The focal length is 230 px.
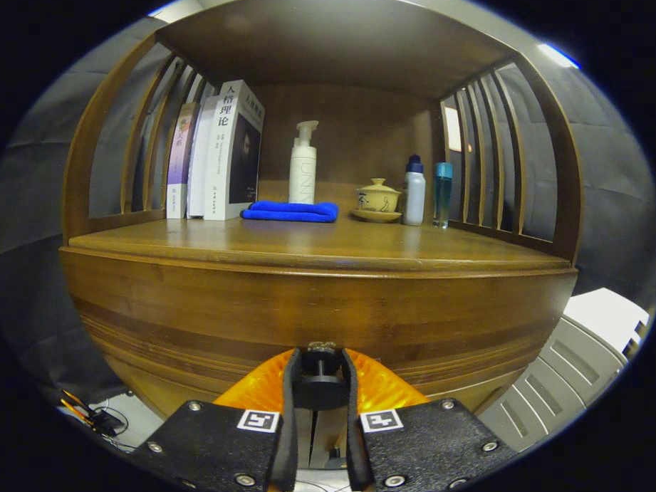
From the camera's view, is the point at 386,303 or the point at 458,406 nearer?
the point at 458,406

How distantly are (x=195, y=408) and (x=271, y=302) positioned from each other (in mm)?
84

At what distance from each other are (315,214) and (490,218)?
290mm

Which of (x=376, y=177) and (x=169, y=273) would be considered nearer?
(x=169, y=273)

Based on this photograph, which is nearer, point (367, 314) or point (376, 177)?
point (367, 314)

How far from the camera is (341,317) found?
5.30 inches

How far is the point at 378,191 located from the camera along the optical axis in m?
0.360

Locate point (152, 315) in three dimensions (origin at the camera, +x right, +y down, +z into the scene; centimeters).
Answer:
(-12.8, 5.7, 12.7)

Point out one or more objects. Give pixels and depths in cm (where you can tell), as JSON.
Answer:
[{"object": "folded blue cloth", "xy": [290, 211], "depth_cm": 33.5}, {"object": "table", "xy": [313, 246]}, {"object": "lidded yellow cup", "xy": [378, 197], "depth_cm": 36.4}, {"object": "white pump bottle", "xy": [303, 167], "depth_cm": 36.0}]

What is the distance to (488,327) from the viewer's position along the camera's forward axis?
14.3 cm

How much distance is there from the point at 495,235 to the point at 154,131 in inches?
21.84

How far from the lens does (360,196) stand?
0.380 m

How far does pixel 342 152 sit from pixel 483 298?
16.79 inches

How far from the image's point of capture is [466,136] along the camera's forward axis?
35.2 cm

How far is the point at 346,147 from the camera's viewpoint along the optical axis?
1.496 feet

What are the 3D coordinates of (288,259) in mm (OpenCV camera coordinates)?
(-23, 9, 133)

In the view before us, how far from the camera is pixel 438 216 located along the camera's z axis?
0.416 metres

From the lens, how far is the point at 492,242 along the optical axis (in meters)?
0.253
